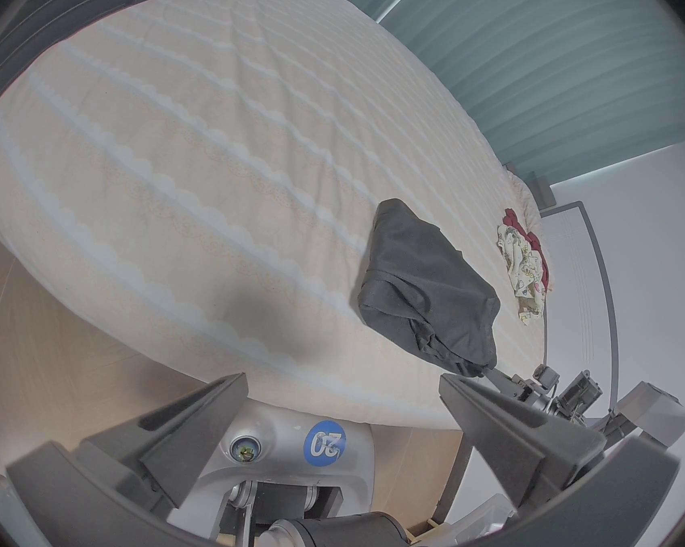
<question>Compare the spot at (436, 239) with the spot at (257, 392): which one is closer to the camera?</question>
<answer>The spot at (257, 392) is closer to the camera.</answer>
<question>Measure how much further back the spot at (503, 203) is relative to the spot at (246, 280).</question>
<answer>I'd say 607 mm.</answer>
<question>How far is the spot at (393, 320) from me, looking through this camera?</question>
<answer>It's 234 mm away.</answer>
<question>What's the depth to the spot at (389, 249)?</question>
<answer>The spot at (389, 249) sits about 231 mm away.</answer>
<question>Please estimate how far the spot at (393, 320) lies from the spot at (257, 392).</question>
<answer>Just about 161 mm.</answer>
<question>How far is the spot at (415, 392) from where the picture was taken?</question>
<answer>Roughly 255 mm.</answer>
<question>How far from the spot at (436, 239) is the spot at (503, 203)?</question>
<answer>~818 mm</answer>
